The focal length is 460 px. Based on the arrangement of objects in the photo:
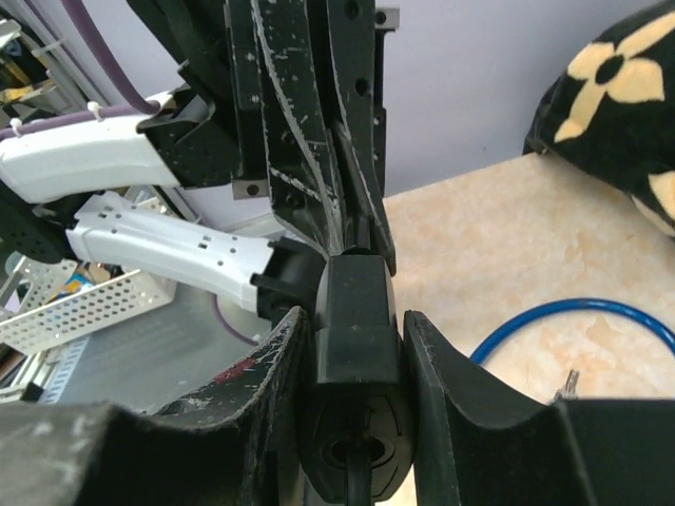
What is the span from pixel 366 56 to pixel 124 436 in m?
0.189

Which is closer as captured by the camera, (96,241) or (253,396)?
(253,396)

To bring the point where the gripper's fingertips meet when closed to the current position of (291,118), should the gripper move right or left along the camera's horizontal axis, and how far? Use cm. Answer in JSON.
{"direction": "left", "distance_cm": 2.7}

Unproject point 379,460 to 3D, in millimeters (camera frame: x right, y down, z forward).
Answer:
(10, 47, 103)

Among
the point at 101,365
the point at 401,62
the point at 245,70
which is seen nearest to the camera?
the point at 245,70

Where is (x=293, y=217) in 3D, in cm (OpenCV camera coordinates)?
(-2.0, -1.7, 22.1)

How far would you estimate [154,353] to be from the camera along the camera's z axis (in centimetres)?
67.2

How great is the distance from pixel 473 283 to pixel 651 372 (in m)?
0.206

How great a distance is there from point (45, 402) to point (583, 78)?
834 mm

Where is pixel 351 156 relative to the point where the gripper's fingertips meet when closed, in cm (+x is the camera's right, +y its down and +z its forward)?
(-0.3, -6.0, 3.3)

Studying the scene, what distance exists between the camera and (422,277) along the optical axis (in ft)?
1.884

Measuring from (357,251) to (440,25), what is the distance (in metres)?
0.549

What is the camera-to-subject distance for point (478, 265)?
55.2 cm

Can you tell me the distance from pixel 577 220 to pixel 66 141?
53.3cm

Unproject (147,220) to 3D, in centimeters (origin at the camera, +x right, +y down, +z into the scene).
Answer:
(-18.7, -3.2, 46.9)

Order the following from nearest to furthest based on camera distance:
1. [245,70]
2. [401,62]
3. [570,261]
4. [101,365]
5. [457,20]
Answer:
[245,70] → [570,261] → [457,20] → [401,62] → [101,365]

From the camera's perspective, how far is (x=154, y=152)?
0.346 meters

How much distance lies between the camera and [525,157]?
65.5 cm

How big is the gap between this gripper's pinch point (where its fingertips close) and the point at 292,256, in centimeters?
32.4

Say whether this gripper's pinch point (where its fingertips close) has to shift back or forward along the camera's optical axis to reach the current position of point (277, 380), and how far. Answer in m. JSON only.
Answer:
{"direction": "back", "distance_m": 0.056}

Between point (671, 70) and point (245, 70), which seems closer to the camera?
point (245, 70)

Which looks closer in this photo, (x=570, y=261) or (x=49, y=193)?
(x=49, y=193)

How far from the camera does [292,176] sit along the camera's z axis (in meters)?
0.215

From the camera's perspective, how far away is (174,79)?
0.640m

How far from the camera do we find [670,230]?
0.437 meters

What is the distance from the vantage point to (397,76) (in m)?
0.639

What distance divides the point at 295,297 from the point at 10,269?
2380 millimetres
